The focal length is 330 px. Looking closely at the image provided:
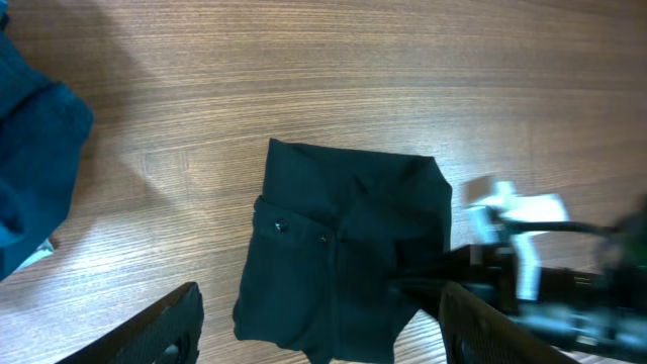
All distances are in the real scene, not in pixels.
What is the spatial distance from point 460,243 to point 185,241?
318mm

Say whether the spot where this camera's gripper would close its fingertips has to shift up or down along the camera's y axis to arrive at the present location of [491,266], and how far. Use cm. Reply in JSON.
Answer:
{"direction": "down", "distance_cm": 3.0}

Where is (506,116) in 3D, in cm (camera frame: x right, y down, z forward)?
(24.6, -8.9, 43.9)

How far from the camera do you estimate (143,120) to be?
306 mm

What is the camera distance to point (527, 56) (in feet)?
1.491

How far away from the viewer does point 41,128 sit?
23.3 centimetres

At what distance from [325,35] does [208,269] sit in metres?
0.276

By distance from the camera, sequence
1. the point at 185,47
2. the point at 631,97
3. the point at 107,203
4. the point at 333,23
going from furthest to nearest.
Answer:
the point at 631,97, the point at 333,23, the point at 185,47, the point at 107,203

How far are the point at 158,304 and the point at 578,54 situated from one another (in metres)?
0.626

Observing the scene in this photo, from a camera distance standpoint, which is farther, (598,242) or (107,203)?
(598,242)

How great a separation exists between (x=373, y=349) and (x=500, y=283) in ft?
0.506

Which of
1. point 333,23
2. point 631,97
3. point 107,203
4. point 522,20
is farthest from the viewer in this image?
point 631,97

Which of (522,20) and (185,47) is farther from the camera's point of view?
(522,20)

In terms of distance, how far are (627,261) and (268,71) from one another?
33.1 cm

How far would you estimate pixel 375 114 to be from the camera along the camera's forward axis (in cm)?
37.9

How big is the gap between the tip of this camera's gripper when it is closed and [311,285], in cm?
23.1

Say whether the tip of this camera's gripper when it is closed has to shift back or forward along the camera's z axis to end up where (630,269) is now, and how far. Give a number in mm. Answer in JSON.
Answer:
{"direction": "forward", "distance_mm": 108}

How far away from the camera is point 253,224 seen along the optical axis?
1.064 feet

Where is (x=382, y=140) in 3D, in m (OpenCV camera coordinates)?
(0.067, -0.050, 0.380)

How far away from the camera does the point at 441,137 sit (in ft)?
1.331

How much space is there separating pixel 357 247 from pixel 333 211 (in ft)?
0.143

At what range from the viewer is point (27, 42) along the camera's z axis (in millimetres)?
281

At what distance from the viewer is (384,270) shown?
33.5 cm

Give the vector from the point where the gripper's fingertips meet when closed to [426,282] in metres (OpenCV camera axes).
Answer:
(0.086, 0.049, 0.177)

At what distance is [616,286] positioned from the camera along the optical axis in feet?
0.723

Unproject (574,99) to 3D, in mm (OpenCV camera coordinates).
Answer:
(370, -123, 480)
